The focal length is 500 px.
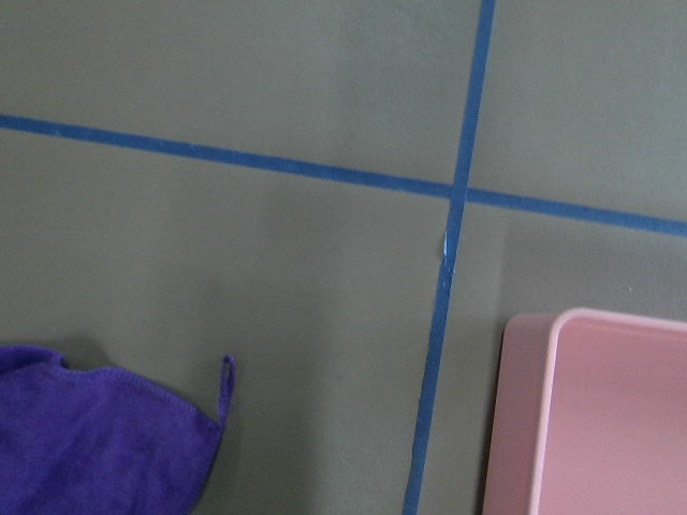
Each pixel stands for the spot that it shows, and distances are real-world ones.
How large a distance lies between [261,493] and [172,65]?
1.011 feet

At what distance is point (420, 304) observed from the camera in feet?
1.137

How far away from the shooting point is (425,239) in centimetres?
34.8

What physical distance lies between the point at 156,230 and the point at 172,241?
14 millimetres

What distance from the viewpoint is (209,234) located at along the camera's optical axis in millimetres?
351

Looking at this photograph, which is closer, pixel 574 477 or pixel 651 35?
pixel 574 477

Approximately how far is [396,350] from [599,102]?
0.226 meters

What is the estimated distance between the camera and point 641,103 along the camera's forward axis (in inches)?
13.77

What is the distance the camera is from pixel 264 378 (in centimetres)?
34.6

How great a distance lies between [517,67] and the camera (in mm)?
352

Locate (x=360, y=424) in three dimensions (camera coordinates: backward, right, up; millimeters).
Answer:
(-344, 11, -117)

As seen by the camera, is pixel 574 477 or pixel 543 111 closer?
pixel 574 477

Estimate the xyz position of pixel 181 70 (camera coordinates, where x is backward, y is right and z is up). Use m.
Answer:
(-0.356, -0.117, 0.133)

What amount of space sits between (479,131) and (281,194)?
147 millimetres

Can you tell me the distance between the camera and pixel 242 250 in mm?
350

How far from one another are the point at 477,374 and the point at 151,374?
0.227 meters

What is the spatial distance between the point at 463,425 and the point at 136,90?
13.00 inches

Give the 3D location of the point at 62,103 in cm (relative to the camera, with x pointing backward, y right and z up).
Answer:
(-35.7, -20.3, 11.0)

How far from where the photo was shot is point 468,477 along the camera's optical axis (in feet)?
1.115

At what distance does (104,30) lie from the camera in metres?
0.358
